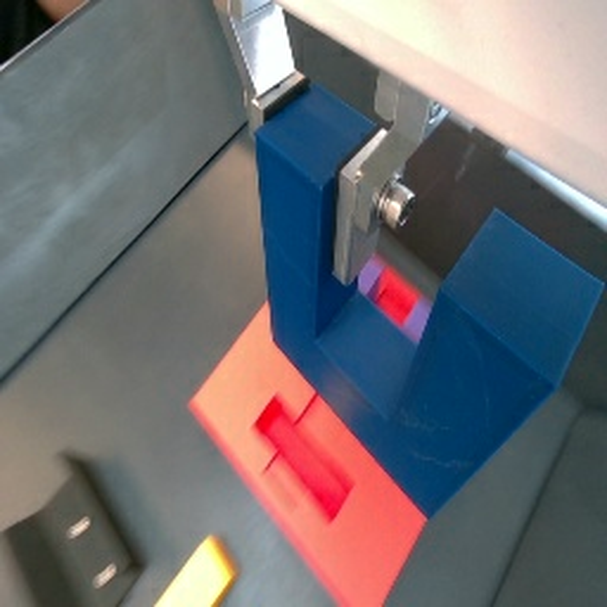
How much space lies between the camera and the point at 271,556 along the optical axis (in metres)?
0.382

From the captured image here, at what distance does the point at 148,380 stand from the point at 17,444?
160 mm

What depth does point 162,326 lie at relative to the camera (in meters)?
0.481

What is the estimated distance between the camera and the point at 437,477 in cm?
14.1

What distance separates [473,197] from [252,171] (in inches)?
12.29

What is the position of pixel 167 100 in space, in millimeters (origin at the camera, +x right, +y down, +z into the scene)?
(-188, -221, 534)

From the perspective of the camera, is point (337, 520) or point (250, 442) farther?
point (250, 442)

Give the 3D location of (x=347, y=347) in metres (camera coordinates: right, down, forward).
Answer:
(0.022, 0.014, 0.158)

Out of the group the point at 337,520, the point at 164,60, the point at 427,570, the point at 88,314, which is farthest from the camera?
the point at 164,60

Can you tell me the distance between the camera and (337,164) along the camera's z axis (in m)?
0.110

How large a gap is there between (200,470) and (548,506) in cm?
36.8

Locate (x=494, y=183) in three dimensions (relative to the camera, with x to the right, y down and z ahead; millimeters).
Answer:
(199, -90, 370)

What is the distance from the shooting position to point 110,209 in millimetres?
508

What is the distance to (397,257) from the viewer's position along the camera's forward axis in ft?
1.616

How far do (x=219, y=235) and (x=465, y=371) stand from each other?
0.459 m

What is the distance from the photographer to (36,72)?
46.2 centimetres

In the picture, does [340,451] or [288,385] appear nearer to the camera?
[340,451]

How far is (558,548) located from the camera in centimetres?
34.5

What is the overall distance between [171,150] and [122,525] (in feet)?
1.239

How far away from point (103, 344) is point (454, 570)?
1.483 ft

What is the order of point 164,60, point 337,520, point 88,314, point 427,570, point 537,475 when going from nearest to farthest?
point 337,520
point 427,570
point 537,475
point 88,314
point 164,60

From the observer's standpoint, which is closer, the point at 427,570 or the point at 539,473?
the point at 427,570

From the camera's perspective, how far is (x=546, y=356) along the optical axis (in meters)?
0.082
